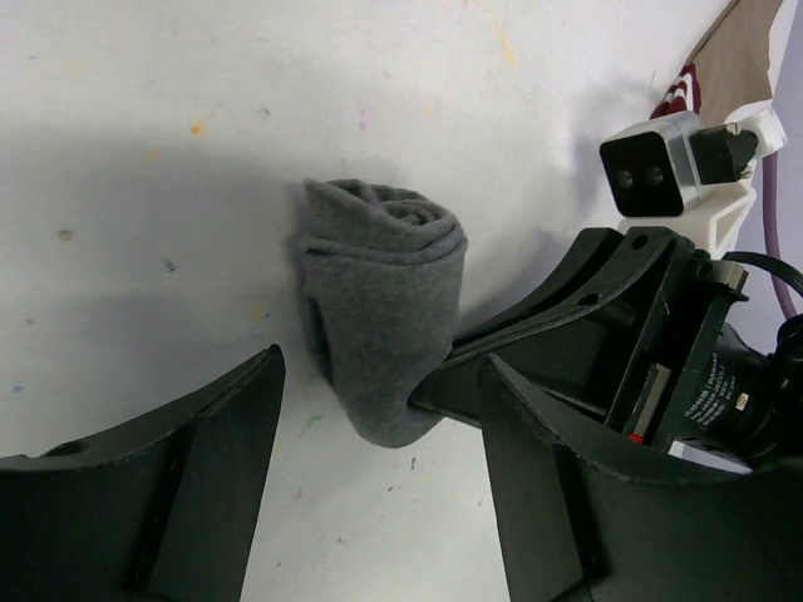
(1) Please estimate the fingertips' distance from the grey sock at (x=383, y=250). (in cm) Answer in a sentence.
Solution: The grey sock sits 3.4 centimetres from the gripper's fingertips.
